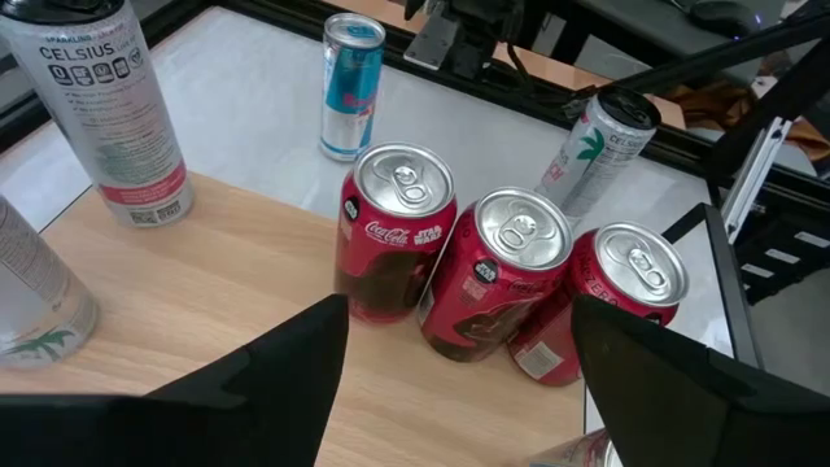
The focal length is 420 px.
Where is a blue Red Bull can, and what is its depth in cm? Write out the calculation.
Location: (355, 34)
Endpoints: (323, 84), (376, 90)
Span in pixels = √((376 - 323)² + (90 - 84)²) = 53 px
Physical span ≈ 4.8 cm
Distance from the camera = focal length · physical span / span in pixels = 420 · 4.8 / 53 = 38.0 cm
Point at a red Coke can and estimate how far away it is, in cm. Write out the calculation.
Location: (398, 208)
Endpoints: (339, 228), (445, 238)
Span in pixels = √((445 - 339)² + (238 - 228)²) = 106 px
Physical span ≈ 5.8 cm
Distance from the camera = focal length · physical span / span in pixels = 420 · 5.8 / 106 = 23.0 cm
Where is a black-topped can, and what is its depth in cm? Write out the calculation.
Location: (615, 129)
Endpoints: (573, 130), (620, 171)
Span in pixels = √((620 - 573)² + (171 - 130)²) = 62 px
Physical span ≈ 5.3 cm
Distance from the camera = focal length · physical span / span in pixels = 420 · 5.3 / 62 = 35.9 cm
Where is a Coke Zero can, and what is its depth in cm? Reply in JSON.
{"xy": [627, 270], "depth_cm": 21.8}
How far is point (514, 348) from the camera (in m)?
0.293
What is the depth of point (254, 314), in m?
0.286
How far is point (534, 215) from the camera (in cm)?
22.4
